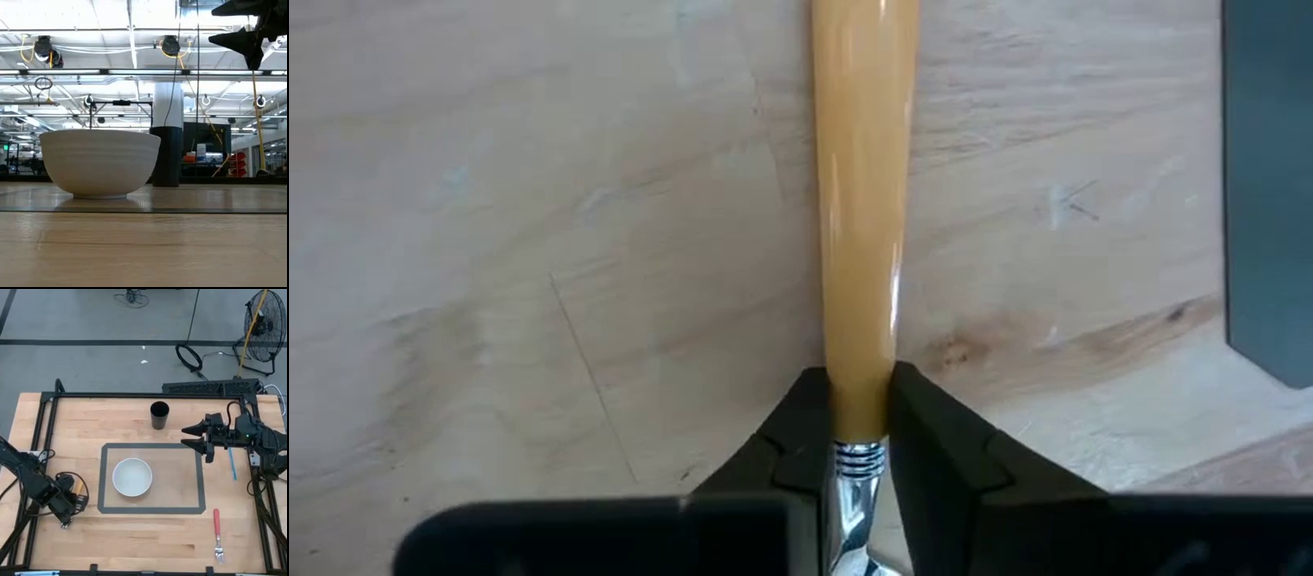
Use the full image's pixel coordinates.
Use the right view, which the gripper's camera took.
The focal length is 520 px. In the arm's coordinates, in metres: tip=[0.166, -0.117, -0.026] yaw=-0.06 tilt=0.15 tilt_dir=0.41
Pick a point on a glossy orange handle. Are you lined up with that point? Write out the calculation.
Glossy orange handle: at (857, 192)
Going straight down, the gripper lands at: (852, 383)
Gap right in the image ≈ -0.003 m
Gap up in the image ≈ 0.041 m
Image right, in the arm's axes = (cos(yaw), sin(yaw)) = (cos(-0.06), sin(-0.06)) = (0.998, -0.060)
Image up, in the arm's axes = (-sin(yaw), cos(yaw)) = (0.060, 0.998)
Move = gap right * image right + gap up * image up = -0.003 * (0.998, -0.060) + 0.041 * (0.060, 0.998) = (-0.001, 0.041) m
Goal = tip + move = (0.166, -0.117) + (-0.001, 0.041) = (0.165, -0.076) m
Length of the move = sqrt((-0.001)^2 + 0.041^2) = 0.041 m
Lined up (within 0.02 m)? 0.041 >= 0.02, so no
